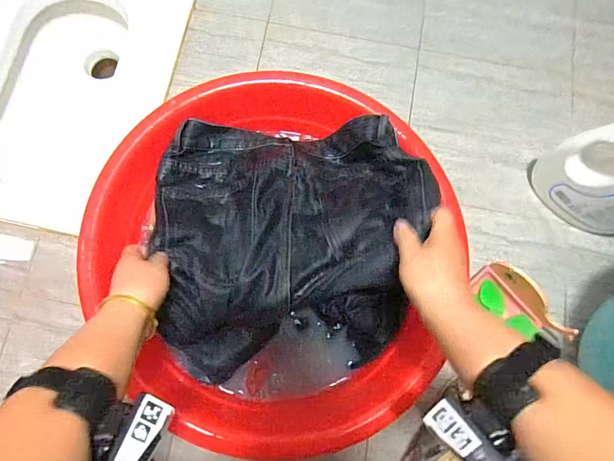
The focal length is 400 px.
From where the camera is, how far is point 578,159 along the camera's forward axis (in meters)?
0.641

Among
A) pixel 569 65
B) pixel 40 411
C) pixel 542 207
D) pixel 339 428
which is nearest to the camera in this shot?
pixel 40 411

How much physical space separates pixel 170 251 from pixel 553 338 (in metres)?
0.620

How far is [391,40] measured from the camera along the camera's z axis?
77.5cm

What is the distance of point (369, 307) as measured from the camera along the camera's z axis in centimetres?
52.5

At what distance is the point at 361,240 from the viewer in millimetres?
464

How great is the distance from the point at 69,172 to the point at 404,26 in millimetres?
750

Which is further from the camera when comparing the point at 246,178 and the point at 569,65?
the point at 569,65

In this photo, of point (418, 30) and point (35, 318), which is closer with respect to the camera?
point (35, 318)

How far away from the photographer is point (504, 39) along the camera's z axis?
0.791m

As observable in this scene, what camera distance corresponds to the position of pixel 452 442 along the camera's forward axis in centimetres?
32.0

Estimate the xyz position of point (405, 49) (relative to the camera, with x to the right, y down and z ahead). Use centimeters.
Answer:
(18.2, -34.0, 77.1)

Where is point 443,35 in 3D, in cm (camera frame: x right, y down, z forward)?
(25.5, -36.9, 78.4)

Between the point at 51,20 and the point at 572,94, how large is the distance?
3.286 ft

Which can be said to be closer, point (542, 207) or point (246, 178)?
point (246, 178)

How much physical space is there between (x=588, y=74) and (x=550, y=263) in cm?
37.1

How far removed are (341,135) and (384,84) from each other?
0.255 metres

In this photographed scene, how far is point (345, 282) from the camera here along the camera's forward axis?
47.2 cm

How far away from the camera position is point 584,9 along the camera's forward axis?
2.688ft

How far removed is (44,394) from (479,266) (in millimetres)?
652

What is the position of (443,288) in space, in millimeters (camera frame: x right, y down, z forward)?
(118, 51, 363)

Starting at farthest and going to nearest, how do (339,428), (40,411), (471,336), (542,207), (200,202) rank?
(542,207), (200,202), (339,428), (471,336), (40,411)

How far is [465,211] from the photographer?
2.344ft
